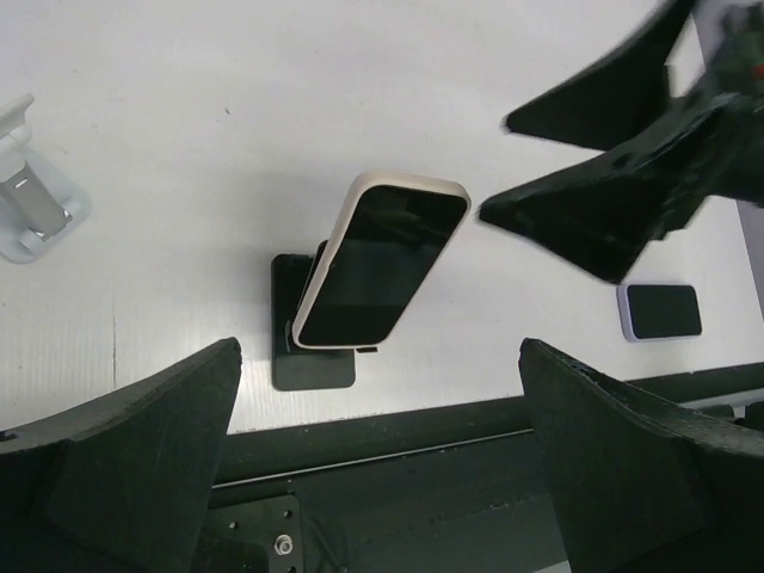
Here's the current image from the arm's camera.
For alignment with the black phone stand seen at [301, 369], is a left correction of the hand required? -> Yes
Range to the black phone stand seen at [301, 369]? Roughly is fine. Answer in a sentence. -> From the lens, the black phone stand seen at [301, 369] is about 0.39 m away.
